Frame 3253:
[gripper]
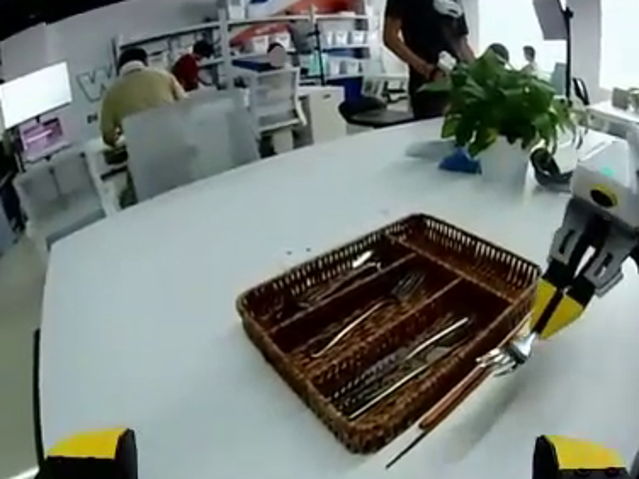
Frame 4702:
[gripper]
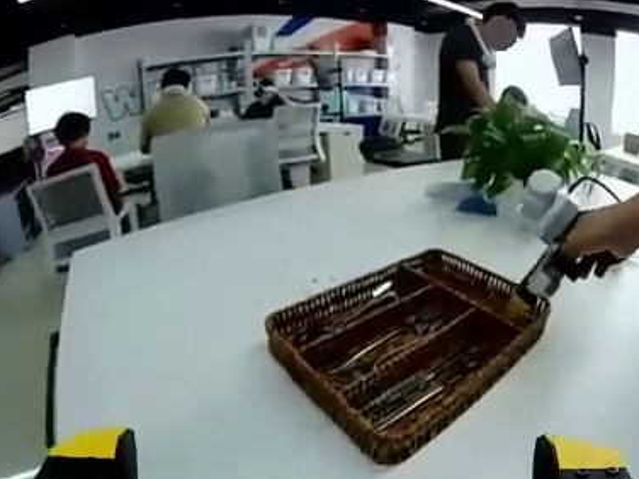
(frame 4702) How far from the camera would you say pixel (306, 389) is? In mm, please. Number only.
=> 395
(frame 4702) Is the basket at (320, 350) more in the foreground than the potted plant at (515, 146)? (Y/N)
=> Y
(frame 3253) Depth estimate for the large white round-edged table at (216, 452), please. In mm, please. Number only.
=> 300
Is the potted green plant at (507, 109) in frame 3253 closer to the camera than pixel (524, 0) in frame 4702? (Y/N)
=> Y
